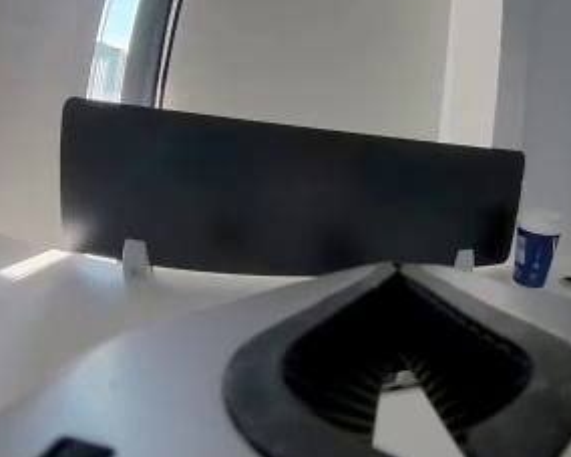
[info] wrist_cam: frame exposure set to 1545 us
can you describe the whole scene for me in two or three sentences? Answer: it's a bright indoor spot with a pale tabletop and a dark rectangular panel held up by small light-coloured feet. a blue cup with a white top sits at the right, and a black v-shaped part with a ribbed inside fills the lower foreground. behind it all are pale walls and a window at the upper left letting in light.
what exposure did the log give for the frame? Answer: 1545 us
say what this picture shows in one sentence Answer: a white table with a dark upright panel standing across it, seen from behind a dark gripper-like part, with a blue and white cup off to the right.
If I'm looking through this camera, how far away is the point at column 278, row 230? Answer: That's 49.3 cm.
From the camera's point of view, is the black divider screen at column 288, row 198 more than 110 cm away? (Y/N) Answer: N
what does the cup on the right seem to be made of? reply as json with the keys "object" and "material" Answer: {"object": "cup", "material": "paper"}
